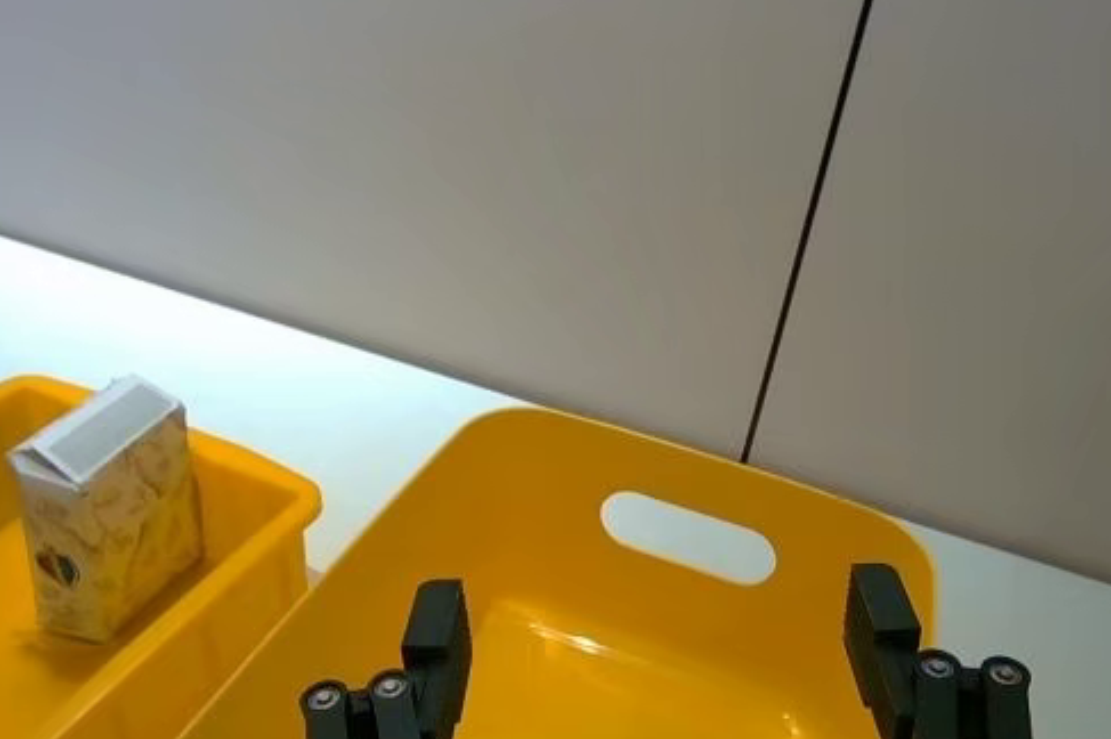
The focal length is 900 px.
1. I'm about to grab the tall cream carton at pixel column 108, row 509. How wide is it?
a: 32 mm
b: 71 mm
b
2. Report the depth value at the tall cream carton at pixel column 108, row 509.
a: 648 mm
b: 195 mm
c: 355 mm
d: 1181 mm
c
